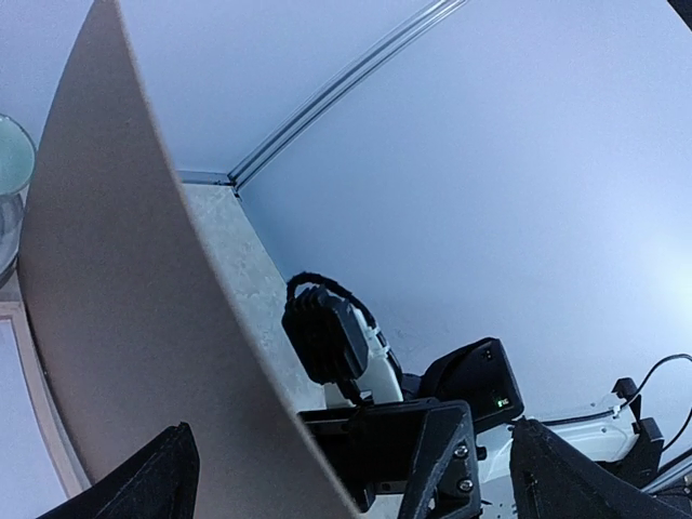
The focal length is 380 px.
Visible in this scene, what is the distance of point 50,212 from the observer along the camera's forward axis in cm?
19.2

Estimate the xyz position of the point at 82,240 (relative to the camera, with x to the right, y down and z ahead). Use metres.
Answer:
(-0.136, -0.010, 0.165)

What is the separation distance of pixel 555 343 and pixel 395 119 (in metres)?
0.485

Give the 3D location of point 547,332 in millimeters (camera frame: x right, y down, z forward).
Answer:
(343, 124, 586)

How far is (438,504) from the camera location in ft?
0.551

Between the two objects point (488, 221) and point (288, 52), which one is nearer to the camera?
point (288, 52)

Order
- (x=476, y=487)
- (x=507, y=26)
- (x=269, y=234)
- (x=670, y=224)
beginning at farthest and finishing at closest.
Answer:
1. (x=269, y=234)
2. (x=507, y=26)
3. (x=670, y=224)
4. (x=476, y=487)

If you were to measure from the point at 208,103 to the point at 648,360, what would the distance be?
843 mm

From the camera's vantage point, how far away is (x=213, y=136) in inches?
23.37

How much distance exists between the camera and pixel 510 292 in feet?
1.987

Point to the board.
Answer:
[119,324]

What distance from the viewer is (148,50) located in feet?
1.142

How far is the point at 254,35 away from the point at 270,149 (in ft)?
1.010

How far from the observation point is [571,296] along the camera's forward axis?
0.565 m

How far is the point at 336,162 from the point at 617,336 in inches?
23.76

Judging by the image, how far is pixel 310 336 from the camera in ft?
0.660

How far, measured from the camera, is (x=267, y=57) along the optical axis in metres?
0.493

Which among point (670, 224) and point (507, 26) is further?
point (507, 26)
